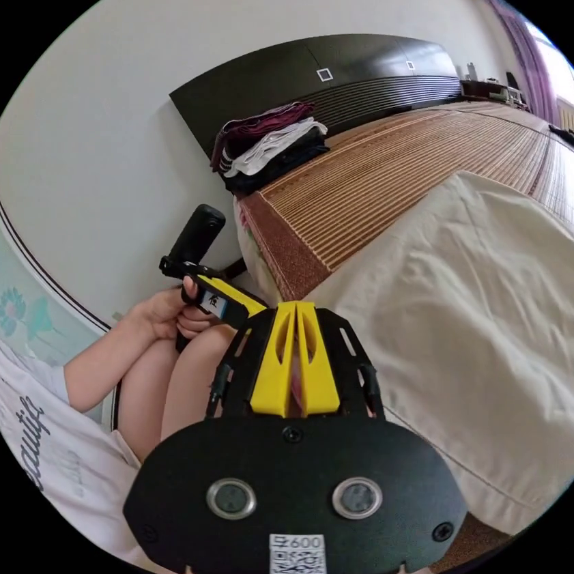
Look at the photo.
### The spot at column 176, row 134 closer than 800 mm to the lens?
No.

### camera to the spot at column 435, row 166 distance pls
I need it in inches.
It's 19.1 in away.

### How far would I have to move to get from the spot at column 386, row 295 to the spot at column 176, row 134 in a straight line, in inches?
approx 87.7 in

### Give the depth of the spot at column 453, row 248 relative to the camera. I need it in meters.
0.245 m.

